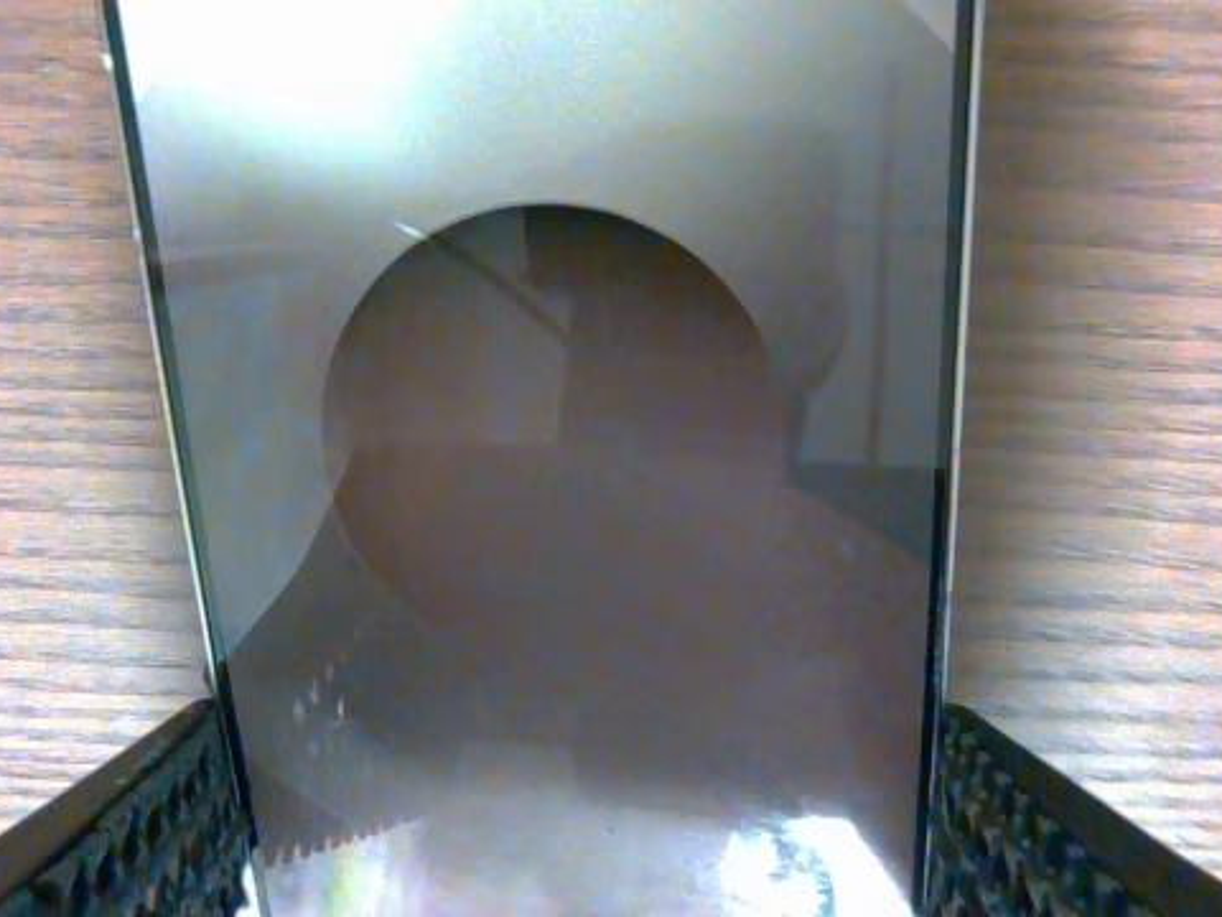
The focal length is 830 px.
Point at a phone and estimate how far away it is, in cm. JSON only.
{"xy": [556, 233], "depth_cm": 7.9}
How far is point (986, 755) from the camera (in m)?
0.079
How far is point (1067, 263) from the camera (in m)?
0.084
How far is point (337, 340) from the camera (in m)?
0.082
